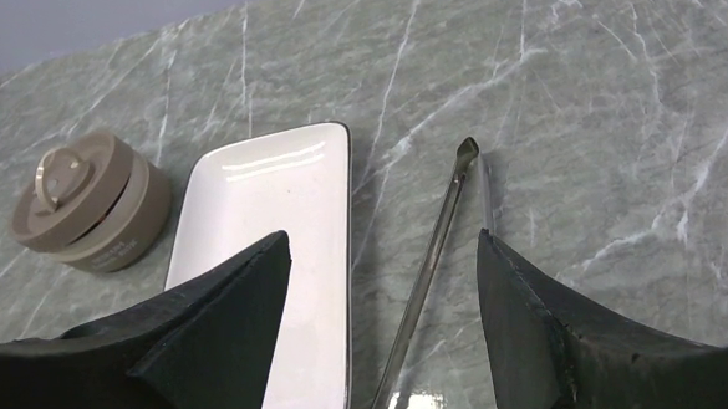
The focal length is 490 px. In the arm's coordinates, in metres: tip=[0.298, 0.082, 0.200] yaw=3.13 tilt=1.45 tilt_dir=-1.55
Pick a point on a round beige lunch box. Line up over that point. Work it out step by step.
Round beige lunch box: pixel (93, 206)
Where the gripper would land: (489, 374)
Gap right in the picture ≈ -0.298 m
Gap up in the picture ≈ 0.133 m
Picture right, in the arm's axes = (cos(yaw), sin(yaw)) = (cos(3.13), sin(3.13)) = (-1.000, 0.012)
Picture up, in the arm's axes = (-sin(yaw), cos(yaw)) = (-0.012, -1.000)
Move = gap right × picture right + gap up × picture up = -0.298 × (-1.000, 0.012) + 0.133 × (-0.012, -1.000) = (0.296, -0.137) m
Goal = tip + move = (0.298, 0.082) + (0.296, -0.137) = (0.594, -0.055) m
Length of the move = √(0.296² + (-0.137)²) = 0.326 m
Lined up already (within 0.02 m)? 0.326 ≥ 0.02, so no
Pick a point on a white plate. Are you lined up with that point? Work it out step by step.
White plate: pixel (259, 187)
Where the gripper would land: (489, 374)
Gap right in the picture ≈ -0.182 m
Gap up in the picture ≈ 0.163 m
Picture right, in the arm's axes = (cos(yaw), sin(yaw)) = (cos(3.13), sin(3.13)) = (-1.000, 0.012)
Picture up, in the arm's axes = (-sin(yaw), cos(yaw)) = (-0.012, -1.000)
Move = gap right × picture right + gap up × picture up = -0.182 × (-1.000, 0.012) + 0.163 × (-0.012, -1.000) = (0.180, -0.165) m
Goal = tip + move = (0.298, 0.082) + (0.180, -0.165) = (0.478, -0.083) m
Length of the move = √(0.180² + (-0.165)²) = 0.244 m
Lined up (within 0.02 m)? 0.244 ≥ 0.02, so no
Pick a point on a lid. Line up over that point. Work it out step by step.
Lid: pixel (80, 180)
Where the gripper would land: (489, 374)
Gap right in the picture ≈ -0.312 m
Gap up in the picture ≈ 0.155 m
Picture right, in the arm's axes = (cos(yaw), sin(yaw)) = (cos(3.13), sin(3.13)) = (-1.000, 0.012)
Picture up, in the arm's axes = (-sin(yaw), cos(yaw)) = (-0.012, -1.000)
Move = gap right × picture right + gap up × picture up = -0.312 × (-1.000, 0.012) + 0.155 × (-0.012, -1.000) = (0.310, -0.159) m
Goal = tip + move = (0.298, 0.082) + (0.310, -0.159) = (0.608, -0.077) m
Length of the move = √(0.310² + (-0.159)²) = 0.348 m
Lined up already (within 0.02 m)? 0.348 ≥ 0.02, so no
